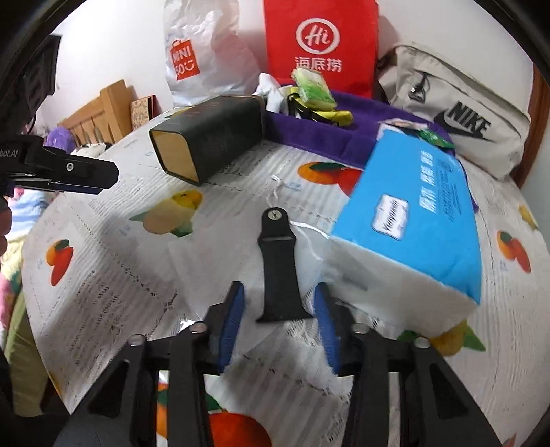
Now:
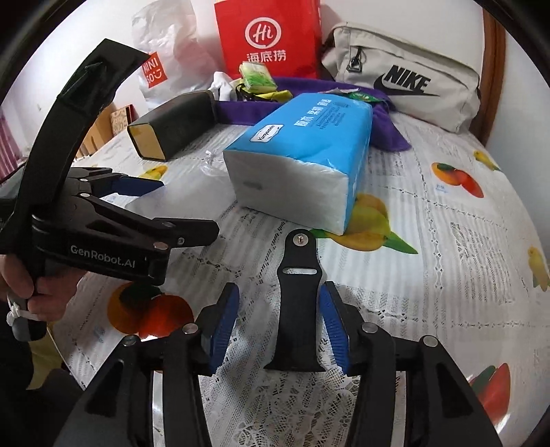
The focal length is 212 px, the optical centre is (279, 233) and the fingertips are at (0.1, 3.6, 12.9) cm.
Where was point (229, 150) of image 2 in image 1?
[345, 241]
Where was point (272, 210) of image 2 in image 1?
[366, 307]
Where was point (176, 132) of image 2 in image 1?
[216, 149]
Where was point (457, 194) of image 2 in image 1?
[513, 272]
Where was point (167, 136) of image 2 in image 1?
[204, 152]
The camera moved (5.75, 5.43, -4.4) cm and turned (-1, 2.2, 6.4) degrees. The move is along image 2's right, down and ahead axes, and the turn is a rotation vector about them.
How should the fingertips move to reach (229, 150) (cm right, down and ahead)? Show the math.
Match in image 1: (345, 241)
Lens distortion: small
Corrected for the turn = (345, 241) rotated by (1, -2.2, -6.4) degrees = (336, 230)
Parallax in x = 336 - 229 = 107 px
Pixels from centre = 336 - 279 = 57 px
Depth = (focal length * move right - pixels from centre * move ahead) / parallax = (212 * 5.75 - 57 * (-4.4)) / 107 = (1219 - (-250.8)) / 107 = 1469.8 / 107 = 13.7 cm
Right of the camera ~ -3.5 cm
Down from the camera ~ -5.8 cm
From the fingertips = (right, down, depth) - fingertips = (-3.5, -5.8, 13.7) - (0.1, 3.6, 12.9) = (-3.6, -9.4, 0.8) cm
Between the fingers? no
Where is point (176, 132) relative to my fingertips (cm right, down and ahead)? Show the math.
Match in image 1: (216, 149)
Lens distortion: too large to triangulate
Depth ~ 23.8 cm
Right of the camera ~ -13.9 cm
Down from the camera ~ -13.6 cm
From the fingertips = (right, down, depth) - fingertips = (-13.9, -13.6, 23.8) - (0.1, 3.6, 12.9) = (-14.0, -17.2, 10.9) cm
Between the fingers? no
